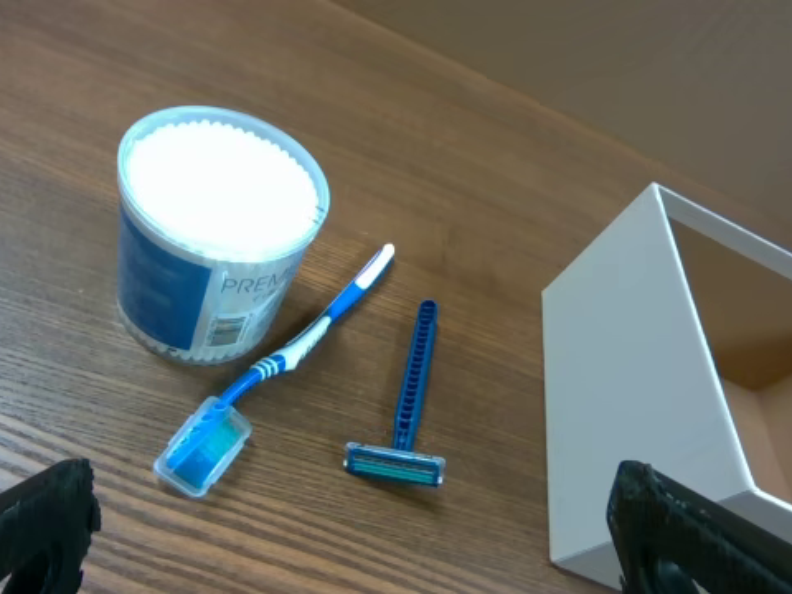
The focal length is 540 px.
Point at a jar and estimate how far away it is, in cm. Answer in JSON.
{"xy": [172, 289], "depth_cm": 20.1}
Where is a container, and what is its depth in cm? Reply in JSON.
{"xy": [637, 396], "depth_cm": 24.0}
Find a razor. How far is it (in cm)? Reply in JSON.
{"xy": [413, 375], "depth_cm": 27.6}
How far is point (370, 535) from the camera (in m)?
0.223
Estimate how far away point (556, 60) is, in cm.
55.1
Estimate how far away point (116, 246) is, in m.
0.265
